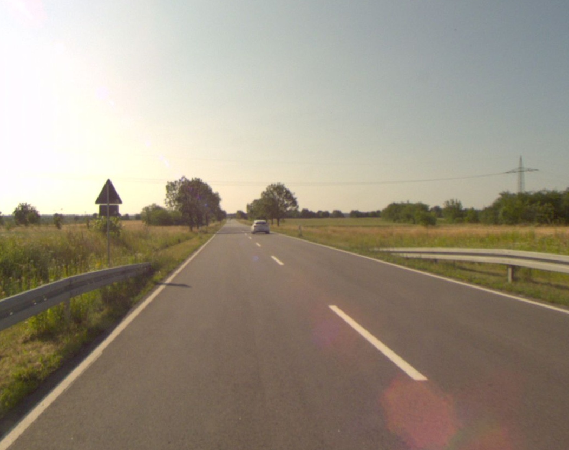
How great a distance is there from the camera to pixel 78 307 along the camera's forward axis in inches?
287

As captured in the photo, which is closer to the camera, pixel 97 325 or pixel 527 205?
pixel 97 325

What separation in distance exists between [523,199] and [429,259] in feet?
229

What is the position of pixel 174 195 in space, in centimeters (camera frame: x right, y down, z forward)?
(-1516, -395, 6419)

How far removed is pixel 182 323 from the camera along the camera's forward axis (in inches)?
313

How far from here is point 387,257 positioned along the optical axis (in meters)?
18.3

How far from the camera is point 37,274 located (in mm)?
11272

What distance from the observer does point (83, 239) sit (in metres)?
17.3

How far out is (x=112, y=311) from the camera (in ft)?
28.9

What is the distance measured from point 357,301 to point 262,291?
229 cm

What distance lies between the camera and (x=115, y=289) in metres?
9.86

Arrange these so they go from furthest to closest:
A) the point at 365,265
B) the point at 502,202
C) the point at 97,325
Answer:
1. the point at 502,202
2. the point at 365,265
3. the point at 97,325

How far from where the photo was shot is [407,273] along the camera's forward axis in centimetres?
1414

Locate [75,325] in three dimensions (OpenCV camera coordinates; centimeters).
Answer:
(-325, 154, 721)

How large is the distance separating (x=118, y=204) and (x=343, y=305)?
7662 millimetres

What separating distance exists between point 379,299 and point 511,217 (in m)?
63.4

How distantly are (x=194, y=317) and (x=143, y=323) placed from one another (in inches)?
34.4

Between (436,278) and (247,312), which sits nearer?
(247,312)

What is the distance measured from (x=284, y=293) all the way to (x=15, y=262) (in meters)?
6.14

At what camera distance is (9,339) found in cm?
487

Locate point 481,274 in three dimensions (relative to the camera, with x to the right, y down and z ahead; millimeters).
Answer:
(4940, 1273, 13490)

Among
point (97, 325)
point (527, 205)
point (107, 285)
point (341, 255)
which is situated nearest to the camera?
point (97, 325)

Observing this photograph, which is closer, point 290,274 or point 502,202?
point 290,274
